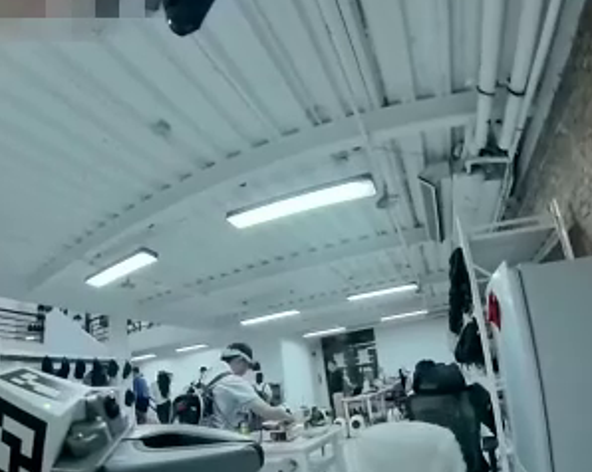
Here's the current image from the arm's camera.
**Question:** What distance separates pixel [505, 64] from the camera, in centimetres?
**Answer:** 142

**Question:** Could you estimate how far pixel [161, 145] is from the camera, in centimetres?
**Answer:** 243

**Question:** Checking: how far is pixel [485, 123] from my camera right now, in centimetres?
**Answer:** 160

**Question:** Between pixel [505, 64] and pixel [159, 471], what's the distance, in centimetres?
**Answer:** 208

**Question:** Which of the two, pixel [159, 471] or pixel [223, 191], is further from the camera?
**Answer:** pixel [223, 191]

